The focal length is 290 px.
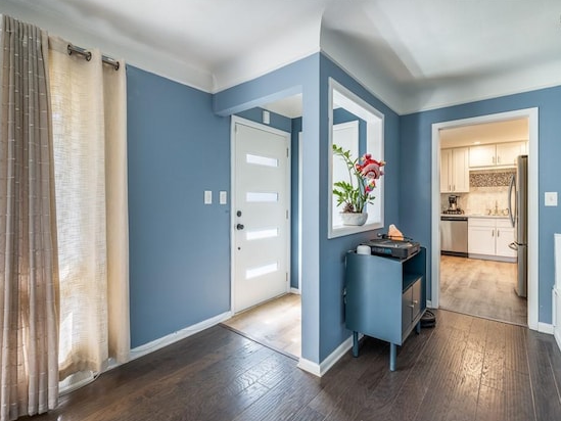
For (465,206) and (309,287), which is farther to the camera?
(465,206)

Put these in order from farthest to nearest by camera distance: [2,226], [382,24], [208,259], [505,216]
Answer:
[505,216] > [208,259] > [382,24] > [2,226]

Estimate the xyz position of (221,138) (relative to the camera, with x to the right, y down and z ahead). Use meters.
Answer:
(-0.61, -0.73, 2.89)

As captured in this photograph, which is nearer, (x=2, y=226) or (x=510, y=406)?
(x=2, y=226)

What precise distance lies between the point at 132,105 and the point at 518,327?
4.04 m

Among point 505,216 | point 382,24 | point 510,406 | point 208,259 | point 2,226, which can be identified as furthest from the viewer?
point 505,216

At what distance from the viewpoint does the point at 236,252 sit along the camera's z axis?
3.07 meters

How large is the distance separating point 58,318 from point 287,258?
2587 millimetres

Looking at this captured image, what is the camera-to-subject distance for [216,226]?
2852 millimetres

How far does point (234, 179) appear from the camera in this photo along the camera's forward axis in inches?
120

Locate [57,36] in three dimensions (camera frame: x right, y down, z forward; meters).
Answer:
(-1.41, -1.10, 1.74)

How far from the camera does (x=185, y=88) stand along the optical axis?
256cm

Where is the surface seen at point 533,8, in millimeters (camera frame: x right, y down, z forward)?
(1683, -1346, 1996)

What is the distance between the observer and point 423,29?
85.8 inches

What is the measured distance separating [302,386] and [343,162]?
2377mm

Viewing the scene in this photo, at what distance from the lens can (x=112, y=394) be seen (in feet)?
5.82

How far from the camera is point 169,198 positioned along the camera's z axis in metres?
2.42

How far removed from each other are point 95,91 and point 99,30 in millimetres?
517

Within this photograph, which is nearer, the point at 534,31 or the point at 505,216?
the point at 534,31

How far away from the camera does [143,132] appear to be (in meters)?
2.25

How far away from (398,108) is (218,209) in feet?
8.01

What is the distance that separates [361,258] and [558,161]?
2.14 metres

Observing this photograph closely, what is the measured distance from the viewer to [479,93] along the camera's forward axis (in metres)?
3.14
